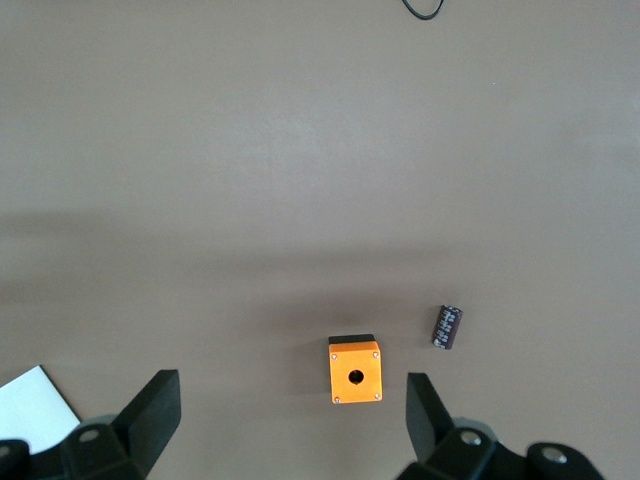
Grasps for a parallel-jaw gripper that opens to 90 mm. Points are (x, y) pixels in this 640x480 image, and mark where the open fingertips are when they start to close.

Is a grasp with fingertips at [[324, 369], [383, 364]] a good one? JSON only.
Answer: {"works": true}

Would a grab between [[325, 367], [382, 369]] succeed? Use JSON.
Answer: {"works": true}

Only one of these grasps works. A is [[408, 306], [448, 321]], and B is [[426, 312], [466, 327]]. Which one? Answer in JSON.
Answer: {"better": "B", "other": "finger_hits_object"}

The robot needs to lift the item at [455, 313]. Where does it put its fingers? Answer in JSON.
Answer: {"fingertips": [[424, 319], [465, 329]]}

